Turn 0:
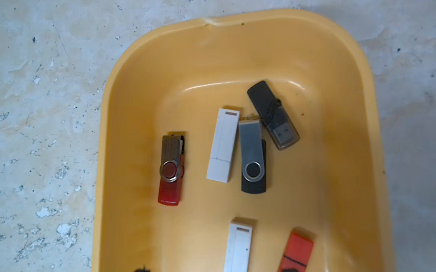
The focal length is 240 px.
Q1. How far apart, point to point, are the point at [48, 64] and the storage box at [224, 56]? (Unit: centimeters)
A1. 19.7

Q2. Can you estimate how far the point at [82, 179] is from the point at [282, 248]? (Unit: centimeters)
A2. 18.7

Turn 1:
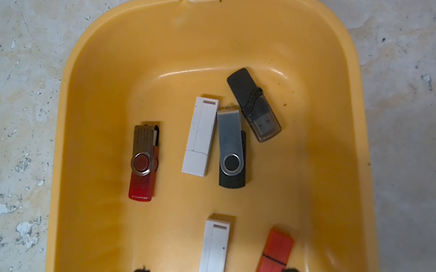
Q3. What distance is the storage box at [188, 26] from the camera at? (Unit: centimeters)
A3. 16.0

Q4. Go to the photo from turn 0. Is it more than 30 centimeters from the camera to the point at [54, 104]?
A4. No

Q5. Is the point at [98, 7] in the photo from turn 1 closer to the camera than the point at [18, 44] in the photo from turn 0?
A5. Yes

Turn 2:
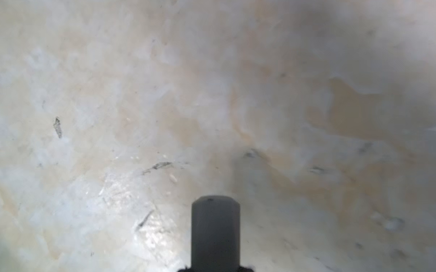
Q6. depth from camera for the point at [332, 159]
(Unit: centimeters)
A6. 13.7

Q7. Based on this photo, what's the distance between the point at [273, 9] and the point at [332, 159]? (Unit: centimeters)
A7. 8.4

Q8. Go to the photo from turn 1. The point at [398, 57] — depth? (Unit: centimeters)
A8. 18.9

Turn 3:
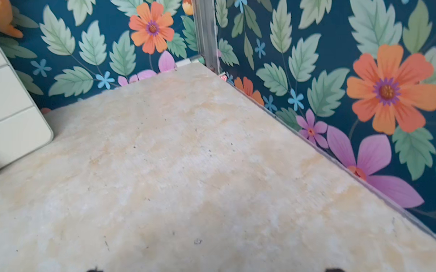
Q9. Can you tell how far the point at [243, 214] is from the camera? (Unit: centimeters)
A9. 24.3

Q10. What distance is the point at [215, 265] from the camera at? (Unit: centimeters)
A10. 20.5

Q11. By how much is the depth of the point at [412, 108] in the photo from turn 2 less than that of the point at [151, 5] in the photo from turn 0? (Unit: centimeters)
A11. 10.2

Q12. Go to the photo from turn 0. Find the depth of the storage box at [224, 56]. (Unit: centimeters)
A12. 18.5

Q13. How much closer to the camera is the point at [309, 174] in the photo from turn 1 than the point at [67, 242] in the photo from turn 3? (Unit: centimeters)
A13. 5.1

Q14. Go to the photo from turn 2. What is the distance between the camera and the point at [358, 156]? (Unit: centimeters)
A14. 13.8

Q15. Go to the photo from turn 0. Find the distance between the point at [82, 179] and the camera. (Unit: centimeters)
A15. 22.3

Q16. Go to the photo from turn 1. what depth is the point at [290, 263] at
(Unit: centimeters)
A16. 17.0

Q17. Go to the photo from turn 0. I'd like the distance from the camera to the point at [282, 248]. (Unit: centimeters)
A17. 18.5

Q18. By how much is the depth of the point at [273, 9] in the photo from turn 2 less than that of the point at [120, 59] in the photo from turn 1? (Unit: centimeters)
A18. 2.8

